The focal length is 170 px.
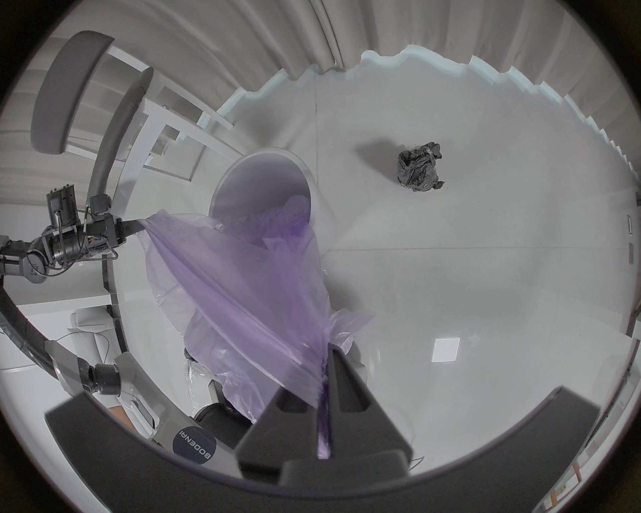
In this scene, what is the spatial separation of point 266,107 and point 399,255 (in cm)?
73.3

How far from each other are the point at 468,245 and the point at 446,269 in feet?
0.284

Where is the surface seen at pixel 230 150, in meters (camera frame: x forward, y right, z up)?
(0.352, -0.220, 0.260)

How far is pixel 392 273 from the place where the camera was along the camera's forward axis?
42.5 cm

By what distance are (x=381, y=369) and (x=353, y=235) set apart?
1.311 ft

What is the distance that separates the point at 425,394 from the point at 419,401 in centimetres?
3.4

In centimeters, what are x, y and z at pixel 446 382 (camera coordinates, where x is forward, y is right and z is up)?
(37.5, 38.4, -38.2)

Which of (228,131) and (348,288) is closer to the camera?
(348,288)

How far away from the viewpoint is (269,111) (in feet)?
1.754

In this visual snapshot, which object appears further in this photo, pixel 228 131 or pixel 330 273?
pixel 228 131

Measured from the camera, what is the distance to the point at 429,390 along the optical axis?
391 millimetres

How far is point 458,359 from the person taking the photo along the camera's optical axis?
36.6cm

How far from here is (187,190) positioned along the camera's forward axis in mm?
681

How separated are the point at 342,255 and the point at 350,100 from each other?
0.512 meters

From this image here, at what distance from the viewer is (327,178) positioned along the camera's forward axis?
1.550 ft

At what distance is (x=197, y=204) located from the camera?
0.651 m

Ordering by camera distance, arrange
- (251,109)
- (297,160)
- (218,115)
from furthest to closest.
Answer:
(251,109) > (218,115) > (297,160)

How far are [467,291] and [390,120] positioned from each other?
52.6 centimetres

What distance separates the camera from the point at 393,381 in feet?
1.399

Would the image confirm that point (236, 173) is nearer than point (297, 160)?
No

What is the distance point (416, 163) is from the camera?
0.264 metres

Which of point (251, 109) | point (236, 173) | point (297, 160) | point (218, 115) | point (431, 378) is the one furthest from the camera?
point (251, 109)

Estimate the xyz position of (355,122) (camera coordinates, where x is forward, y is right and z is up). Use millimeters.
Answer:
(440, 106, 408)
